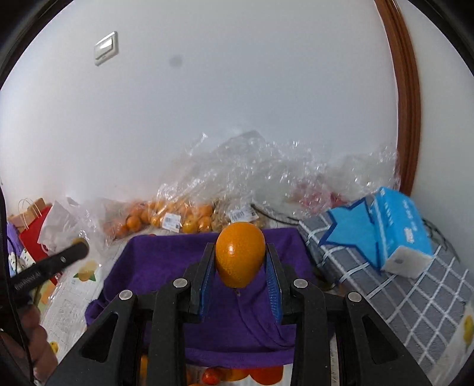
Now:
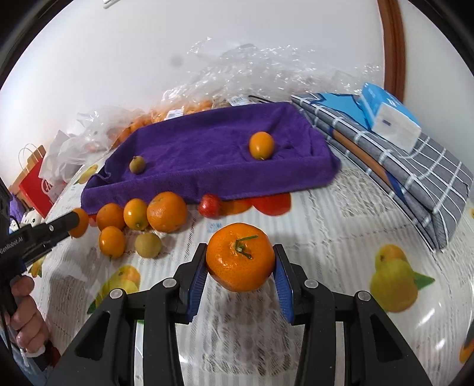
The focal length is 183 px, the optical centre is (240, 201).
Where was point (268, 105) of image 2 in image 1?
[273, 229]
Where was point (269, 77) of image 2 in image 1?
[274, 177]
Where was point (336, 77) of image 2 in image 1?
[347, 164]
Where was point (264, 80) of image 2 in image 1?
[269, 180]
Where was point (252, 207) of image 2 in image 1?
[248, 375]
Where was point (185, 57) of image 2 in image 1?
[182, 145]
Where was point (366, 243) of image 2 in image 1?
out of view
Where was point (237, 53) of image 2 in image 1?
[240, 144]
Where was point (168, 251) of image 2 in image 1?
out of view
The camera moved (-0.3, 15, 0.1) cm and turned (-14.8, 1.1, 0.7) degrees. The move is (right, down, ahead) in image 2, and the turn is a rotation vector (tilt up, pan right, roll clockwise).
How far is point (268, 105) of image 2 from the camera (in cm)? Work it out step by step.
In image 1: (273, 229)
Lens distortion: too large to triangulate
Depth by eye ~ 29.9 cm
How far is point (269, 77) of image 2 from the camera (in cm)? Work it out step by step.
In image 1: (274, 177)
Lens distortion: too large to triangulate
Depth by eye ~ 36.5 cm
